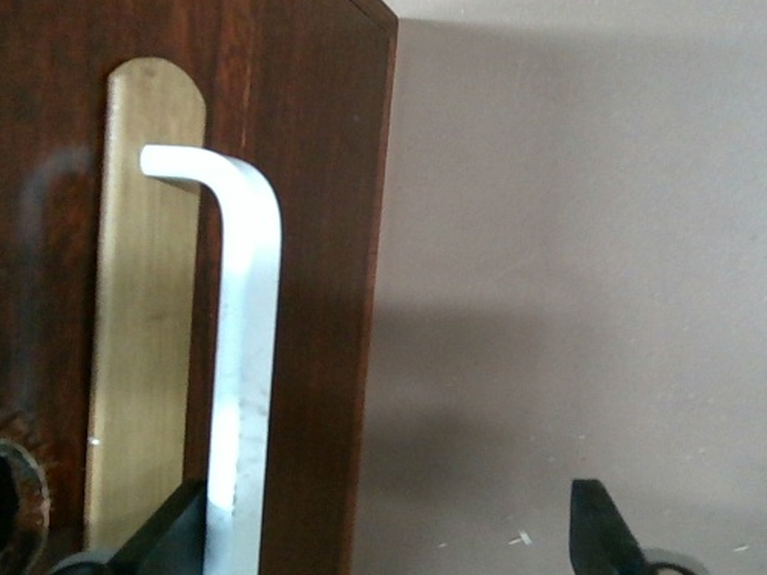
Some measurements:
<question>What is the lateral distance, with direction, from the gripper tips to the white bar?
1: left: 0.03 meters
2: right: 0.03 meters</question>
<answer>1</answer>
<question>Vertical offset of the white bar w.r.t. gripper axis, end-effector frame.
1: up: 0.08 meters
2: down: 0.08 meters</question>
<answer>1</answer>
